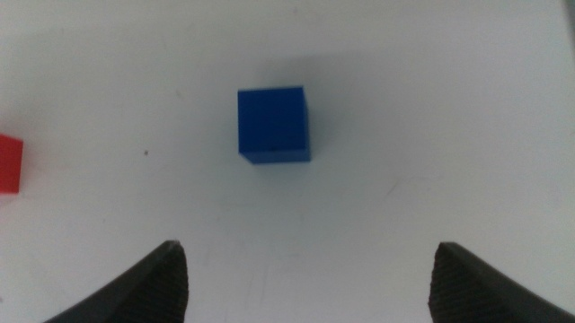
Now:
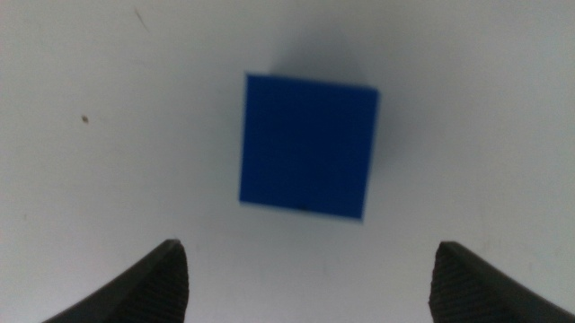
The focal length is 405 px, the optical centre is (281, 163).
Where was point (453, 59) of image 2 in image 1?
[347, 86]
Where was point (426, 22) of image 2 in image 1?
[329, 71]
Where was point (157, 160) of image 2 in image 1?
[189, 169]
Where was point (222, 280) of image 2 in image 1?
[235, 241]
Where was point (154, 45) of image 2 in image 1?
[186, 106]
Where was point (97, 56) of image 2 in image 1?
[154, 117]
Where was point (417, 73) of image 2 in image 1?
[330, 95]
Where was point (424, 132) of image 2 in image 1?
[341, 125]
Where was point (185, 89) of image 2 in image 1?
[204, 126]
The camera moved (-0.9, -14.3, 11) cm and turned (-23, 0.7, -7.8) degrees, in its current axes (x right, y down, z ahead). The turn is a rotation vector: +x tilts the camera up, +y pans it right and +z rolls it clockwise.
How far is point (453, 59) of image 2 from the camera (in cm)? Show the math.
Match in image 1: (347, 86)
Lens distortion: small
With the camera's turn undone = (347, 86) rotated by (23, -0.7, 7.8) degrees = (377, -95)
Disparity in y = -95 - 59 = -154 px
Pixels from centre = -95 - 163 = -258 px
Depth = (focal length * move down - pixels from centre * move ahead) / disparity = (405 * (-14.3) - (-258) * 11) / (-154) = (-5791.5 - (-2838)) / (-154) = -2953.5 / (-154) = 19.2 cm
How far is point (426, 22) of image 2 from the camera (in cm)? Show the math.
Match in image 1: (329, 71)
Lens distortion: small
With the camera's turn undone = (329, 71) rotated by (23, -0.7, 7.8) degrees = (360, -119)
Disparity in y = -119 - 22 = -141 px
Pixels from centre = -119 - 163 = -282 px
Depth = (focal length * move down - pixels from centre * move ahead) / disparity = (405 * (-14.3) - (-282) * 11) / (-141) = (-5791.5 - (-3102)) / (-141) = -2689.5 / (-141) = 19.1 cm
